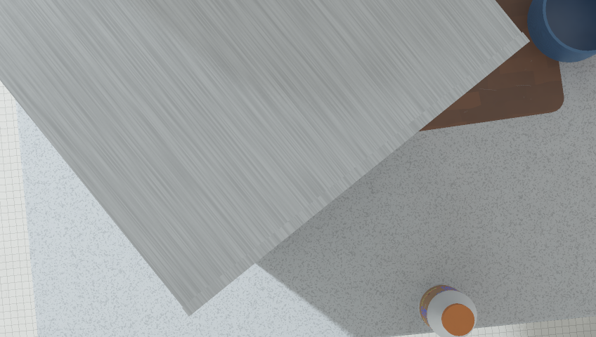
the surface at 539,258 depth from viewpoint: 1.3 m
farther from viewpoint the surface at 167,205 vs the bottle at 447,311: The bottle at 447,311
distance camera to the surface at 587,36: 1.3 m
